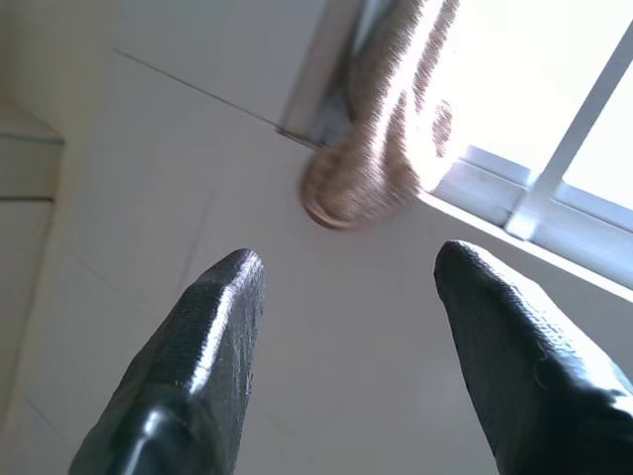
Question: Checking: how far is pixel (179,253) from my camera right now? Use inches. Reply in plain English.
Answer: Pixel (179,253) is at a depth of 16.3 inches.

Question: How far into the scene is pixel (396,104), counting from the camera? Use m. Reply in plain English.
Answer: The range from the camera to pixel (396,104) is 0.258 metres.

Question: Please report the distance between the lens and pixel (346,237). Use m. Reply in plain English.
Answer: The estimated depth of pixel (346,237) from the camera is 0.311 metres.

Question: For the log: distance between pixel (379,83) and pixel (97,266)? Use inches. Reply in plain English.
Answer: Straight-line distance, pixel (379,83) to pixel (97,266): 16.0 inches.

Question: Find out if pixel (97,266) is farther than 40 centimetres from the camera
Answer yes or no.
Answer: Yes.

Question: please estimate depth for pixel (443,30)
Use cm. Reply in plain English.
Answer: Measured from the camera, pixel (443,30) is 28.0 centimetres away.

